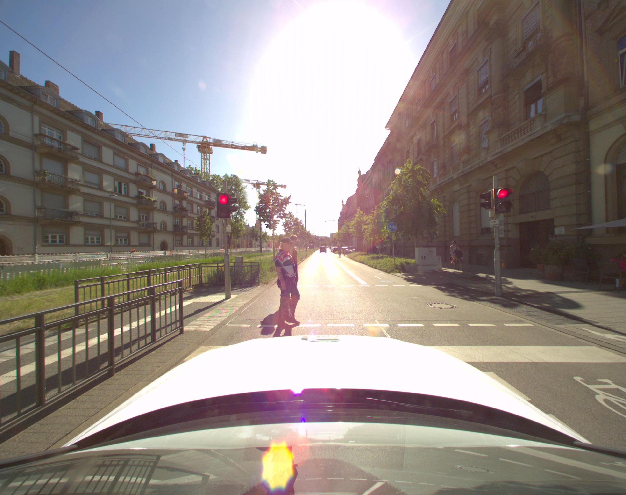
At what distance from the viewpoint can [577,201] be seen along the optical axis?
9.48 m

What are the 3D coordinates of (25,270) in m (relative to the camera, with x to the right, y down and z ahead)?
(-13.82, 1.12, 11.08)

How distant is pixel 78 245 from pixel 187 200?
843 inches

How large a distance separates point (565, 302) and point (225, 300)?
907cm

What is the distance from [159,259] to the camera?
66.5 feet

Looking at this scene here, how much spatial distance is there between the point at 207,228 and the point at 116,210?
1277 cm

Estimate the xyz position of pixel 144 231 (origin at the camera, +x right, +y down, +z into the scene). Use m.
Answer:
(-24.45, -2.04, 33.17)

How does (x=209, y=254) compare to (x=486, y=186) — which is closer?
(x=486, y=186)

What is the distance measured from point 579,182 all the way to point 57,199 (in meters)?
37.9

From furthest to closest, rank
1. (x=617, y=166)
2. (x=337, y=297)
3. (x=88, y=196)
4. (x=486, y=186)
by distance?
(x=88, y=196), (x=486, y=186), (x=617, y=166), (x=337, y=297)

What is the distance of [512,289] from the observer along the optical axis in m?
7.71

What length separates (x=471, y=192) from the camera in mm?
16262

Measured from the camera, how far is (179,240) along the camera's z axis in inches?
1632

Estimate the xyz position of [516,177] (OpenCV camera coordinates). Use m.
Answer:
(10.64, -3.59, 12.49)

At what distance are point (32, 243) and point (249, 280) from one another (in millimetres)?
23827

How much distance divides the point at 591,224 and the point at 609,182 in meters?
1.56

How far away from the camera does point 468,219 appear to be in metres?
16.5

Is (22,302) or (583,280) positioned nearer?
(22,302)

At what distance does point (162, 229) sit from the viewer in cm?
3767

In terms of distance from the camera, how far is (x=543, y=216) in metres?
11.1

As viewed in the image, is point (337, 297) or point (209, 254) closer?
point (337, 297)

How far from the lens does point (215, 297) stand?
289 inches

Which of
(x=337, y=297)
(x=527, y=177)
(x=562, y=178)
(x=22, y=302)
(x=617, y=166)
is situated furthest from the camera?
(x=527, y=177)
